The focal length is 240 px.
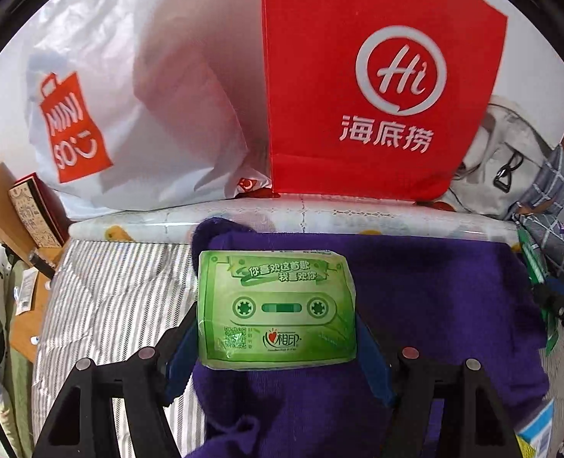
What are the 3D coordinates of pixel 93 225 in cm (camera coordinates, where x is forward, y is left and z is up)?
(20.1, 21.0, 0.8)

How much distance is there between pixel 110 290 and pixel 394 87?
328mm

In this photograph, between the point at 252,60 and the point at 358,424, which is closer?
the point at 358,424

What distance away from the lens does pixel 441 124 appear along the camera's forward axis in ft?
0.577

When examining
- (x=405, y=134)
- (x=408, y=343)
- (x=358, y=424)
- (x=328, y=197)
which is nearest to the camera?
(x=358, y=424)

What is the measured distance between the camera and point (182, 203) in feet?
0.683

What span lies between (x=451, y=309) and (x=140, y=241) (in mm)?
321

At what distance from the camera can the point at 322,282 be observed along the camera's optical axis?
0.106 metres

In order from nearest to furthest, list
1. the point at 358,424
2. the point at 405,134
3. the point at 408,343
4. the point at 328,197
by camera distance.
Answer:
the point at 358,424, the point at 408,343, the point at 405,134, the point at 328,197

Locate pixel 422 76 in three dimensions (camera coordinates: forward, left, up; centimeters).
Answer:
(14.2, -11.8, 13.1)

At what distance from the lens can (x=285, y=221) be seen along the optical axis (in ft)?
0.646

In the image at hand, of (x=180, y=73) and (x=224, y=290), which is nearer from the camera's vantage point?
(x=224, y=290)

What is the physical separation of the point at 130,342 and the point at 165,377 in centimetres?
15.1

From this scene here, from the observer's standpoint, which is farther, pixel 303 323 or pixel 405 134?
pixel 405 134

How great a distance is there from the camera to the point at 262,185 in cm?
26.5

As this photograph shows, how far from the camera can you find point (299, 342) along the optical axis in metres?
0.091

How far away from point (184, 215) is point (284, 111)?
13.0cm

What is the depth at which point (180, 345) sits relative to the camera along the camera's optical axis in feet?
0.241

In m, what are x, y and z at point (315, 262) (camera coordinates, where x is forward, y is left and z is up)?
(0.111, -0.016, -0.016)

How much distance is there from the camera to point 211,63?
0.590 feet

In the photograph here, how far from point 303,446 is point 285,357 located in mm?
107

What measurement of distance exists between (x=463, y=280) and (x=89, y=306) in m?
0.396

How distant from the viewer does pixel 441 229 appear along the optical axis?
0.648 feet
